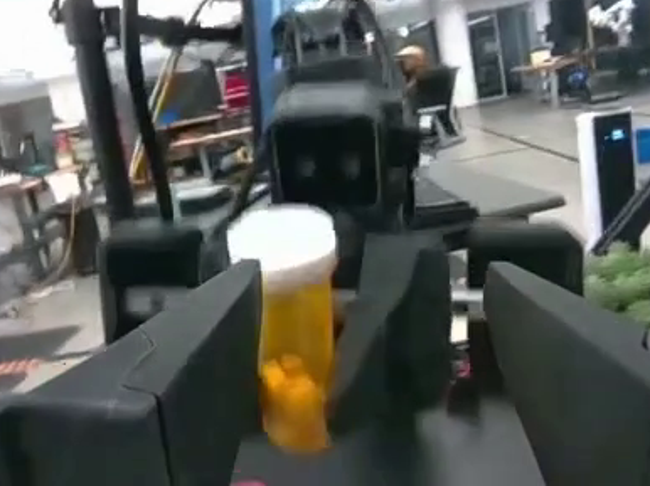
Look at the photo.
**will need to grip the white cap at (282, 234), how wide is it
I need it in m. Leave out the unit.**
0.027

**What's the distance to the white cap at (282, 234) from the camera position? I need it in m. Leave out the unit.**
0.143

